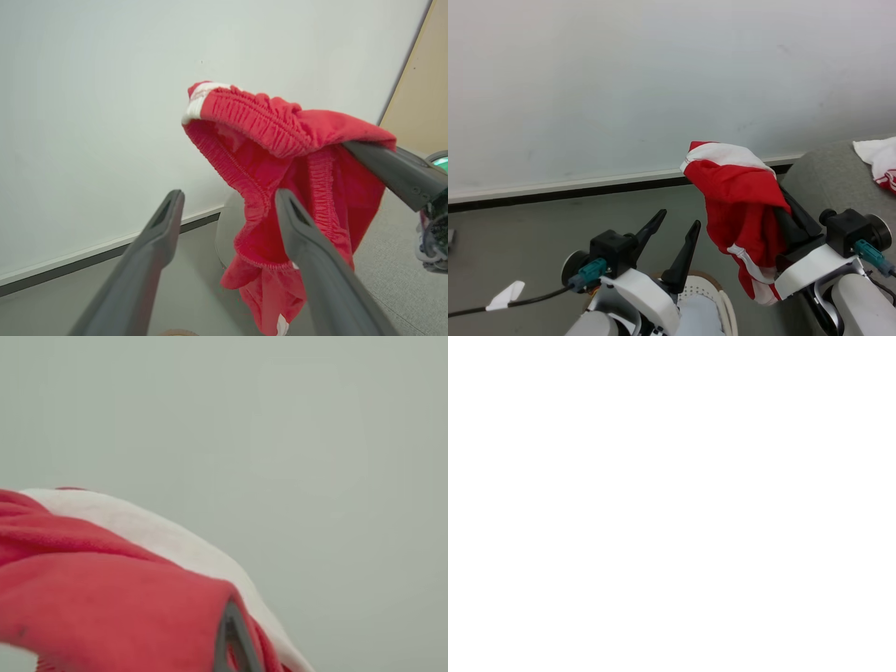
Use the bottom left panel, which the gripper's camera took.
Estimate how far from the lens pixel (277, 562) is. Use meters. 0.614
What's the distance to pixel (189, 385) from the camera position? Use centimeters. 61.7
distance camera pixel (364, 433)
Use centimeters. 56.2
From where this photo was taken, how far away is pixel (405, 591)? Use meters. 0.569
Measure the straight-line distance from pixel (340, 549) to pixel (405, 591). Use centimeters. 10.0
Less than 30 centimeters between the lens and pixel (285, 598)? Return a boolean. False
